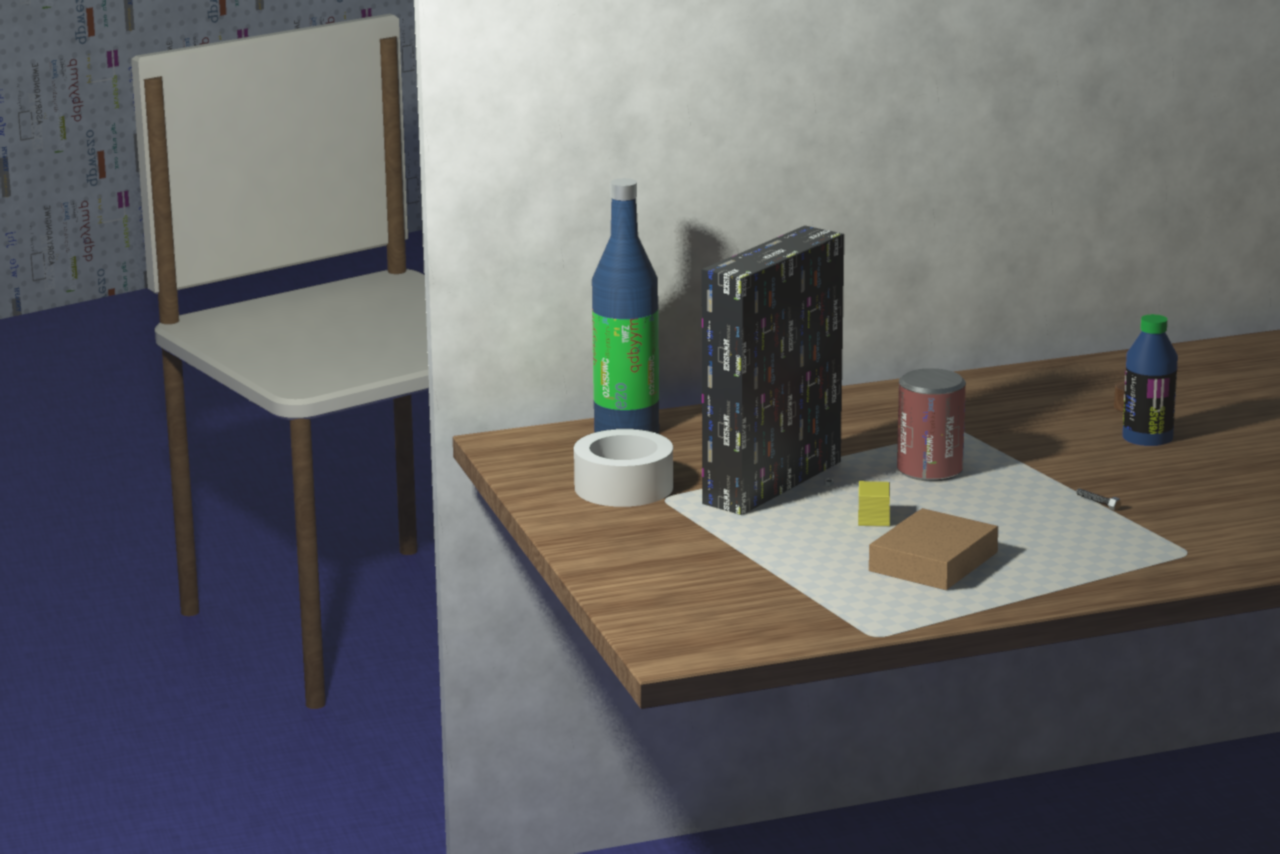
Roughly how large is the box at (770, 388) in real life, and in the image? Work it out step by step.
Real span ≈ 28.6 cm
Edge pixels: (769, 499), (773, 239)
Span in the image = √((773 − 769)² + (499 − 239)²) = 260 px
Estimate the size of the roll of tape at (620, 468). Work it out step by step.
Real span ≈ 10.8 cm
Edge pixels: (574, 468), (672, 468)
Span in the image = 672 − 574 = 98 px
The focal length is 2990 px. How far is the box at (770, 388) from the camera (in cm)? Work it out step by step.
Depth = focal length × real span ÷ span in the image = 2990 × 28.6 ÷ 260 = 328.9 cm
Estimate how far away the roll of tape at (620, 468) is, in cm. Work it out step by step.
Depth = focal length × real span ÷ span in the image = 2990 × 10.8 ÷ 98 = 329.5 cm
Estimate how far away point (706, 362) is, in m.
3.21
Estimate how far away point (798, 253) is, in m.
3.22
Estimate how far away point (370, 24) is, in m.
4.35
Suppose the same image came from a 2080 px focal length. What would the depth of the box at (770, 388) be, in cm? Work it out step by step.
Depth = focal length × real span ÷ span in the image = 2080 × 28.6 ÷ 260 = 228.8 cm
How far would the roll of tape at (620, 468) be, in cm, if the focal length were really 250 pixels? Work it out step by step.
Depth = focal length × real span ÷ span in the image = 250 × 10.8 ÷ 98 = 27.6 cm
